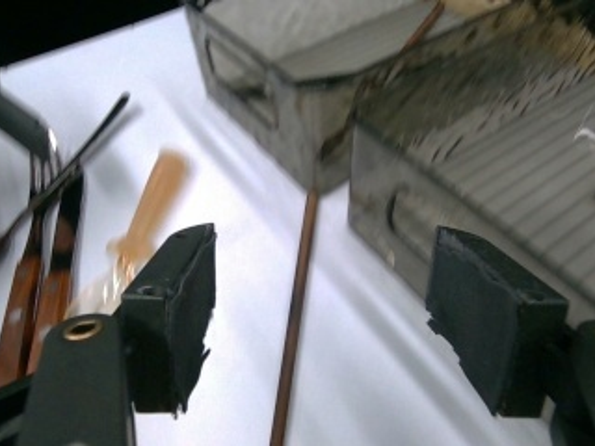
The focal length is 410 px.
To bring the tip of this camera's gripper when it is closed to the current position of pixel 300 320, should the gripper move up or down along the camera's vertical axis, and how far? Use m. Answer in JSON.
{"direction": "down", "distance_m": 0.041}

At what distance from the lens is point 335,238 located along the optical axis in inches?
9.00

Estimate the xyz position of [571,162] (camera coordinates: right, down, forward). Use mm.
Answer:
(168, -37, 252)

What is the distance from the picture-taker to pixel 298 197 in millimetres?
250

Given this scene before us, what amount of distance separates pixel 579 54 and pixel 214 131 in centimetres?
25.3

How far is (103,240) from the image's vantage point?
0.783 feet

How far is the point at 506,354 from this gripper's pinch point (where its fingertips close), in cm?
5.5

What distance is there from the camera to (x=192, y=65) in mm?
355

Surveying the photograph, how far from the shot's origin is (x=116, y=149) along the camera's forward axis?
29.0cm

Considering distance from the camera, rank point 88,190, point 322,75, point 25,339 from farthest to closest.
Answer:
point 322,75 → point 88,190 → point 25,339

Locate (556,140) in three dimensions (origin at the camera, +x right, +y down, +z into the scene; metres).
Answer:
(0.167, -0.053, 0.266)

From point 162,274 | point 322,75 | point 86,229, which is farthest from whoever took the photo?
point 322,75

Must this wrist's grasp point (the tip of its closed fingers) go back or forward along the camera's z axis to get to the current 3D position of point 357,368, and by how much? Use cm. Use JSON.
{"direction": "forward", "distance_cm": 7.1}

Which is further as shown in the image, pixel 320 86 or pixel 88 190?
pixel 88 190

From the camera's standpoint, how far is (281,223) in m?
0.238

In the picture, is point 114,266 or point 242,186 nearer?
point 114,266

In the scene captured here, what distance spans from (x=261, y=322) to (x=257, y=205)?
0.254 feet

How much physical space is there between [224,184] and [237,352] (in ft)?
0.369

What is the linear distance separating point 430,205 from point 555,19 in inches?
6.35

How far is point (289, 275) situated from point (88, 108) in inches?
9.22

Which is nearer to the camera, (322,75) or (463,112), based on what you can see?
(463,112)

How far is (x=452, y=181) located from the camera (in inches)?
9.84

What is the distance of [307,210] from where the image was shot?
0.789 ft

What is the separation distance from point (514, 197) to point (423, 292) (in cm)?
9.1

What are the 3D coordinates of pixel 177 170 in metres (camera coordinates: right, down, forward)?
(-0.079, -0.035, 0.261)

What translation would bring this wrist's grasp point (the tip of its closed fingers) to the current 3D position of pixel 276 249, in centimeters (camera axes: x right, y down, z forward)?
(-1.7, 0.9, 11.4)

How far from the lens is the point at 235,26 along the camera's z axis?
0.306 m
